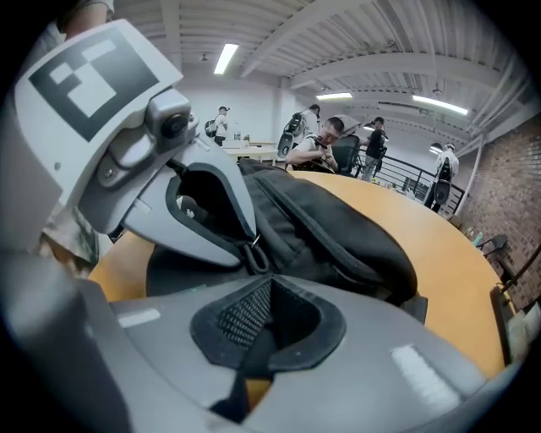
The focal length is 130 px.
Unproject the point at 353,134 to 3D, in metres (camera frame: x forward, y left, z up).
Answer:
(1.571, -1.230, 1.208)

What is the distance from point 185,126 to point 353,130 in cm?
212.6

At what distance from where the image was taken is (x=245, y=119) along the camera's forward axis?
10.927ft

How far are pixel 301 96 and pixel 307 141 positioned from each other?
13.963 feet

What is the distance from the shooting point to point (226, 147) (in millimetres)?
1305

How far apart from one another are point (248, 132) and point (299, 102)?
7.041ft

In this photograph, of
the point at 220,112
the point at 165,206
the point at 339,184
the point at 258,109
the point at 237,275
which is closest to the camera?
the point at 165,206

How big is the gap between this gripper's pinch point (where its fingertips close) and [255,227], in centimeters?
4.4

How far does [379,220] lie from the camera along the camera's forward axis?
9.53 inches

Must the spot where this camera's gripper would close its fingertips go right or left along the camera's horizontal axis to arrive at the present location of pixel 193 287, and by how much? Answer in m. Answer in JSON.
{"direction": "left", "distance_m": 0.067}

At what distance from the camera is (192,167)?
84 mm

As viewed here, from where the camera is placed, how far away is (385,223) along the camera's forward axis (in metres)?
0.231

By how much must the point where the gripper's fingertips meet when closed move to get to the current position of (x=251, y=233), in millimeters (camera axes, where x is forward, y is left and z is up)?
(8, 12, 35)

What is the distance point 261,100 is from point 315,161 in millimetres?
3748

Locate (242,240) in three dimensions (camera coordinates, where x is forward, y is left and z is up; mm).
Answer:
(117, 29, -25)

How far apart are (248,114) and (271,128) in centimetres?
90.9

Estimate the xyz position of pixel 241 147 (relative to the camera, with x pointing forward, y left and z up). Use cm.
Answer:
(129.3, 34.4, 72.3)

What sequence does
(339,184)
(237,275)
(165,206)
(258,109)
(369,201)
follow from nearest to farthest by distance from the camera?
(165,206), (237,275), (369,201), (339,184), (258,109)

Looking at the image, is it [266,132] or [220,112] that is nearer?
[220,112]

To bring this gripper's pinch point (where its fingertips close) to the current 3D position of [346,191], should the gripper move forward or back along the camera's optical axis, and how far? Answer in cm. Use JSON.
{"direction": "forward", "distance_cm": 26.9}

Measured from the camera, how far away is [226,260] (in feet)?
0.309

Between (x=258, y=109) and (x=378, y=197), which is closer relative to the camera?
(x=378, y=197)

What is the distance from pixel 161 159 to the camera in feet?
0.222

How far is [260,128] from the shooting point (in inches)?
146.58

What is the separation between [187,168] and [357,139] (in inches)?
86.21

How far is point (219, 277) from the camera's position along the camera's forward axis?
91 mm

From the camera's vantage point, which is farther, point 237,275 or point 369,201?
point 369,201
